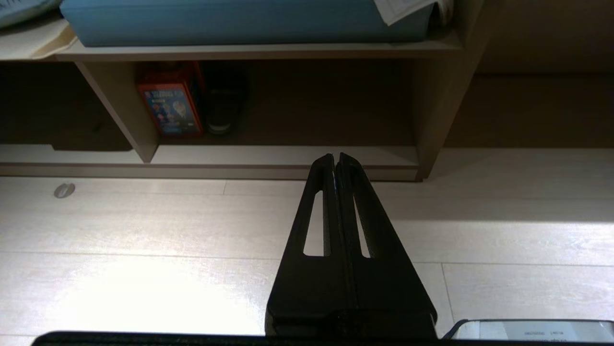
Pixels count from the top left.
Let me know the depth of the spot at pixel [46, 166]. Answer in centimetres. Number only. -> 94.2
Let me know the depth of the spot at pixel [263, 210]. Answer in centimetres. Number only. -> 88.8
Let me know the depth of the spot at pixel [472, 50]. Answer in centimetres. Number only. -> 59.7
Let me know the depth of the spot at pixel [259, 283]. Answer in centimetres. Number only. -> 76.3
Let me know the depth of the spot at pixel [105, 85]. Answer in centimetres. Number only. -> 72.2
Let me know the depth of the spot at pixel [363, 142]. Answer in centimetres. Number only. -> 92.7
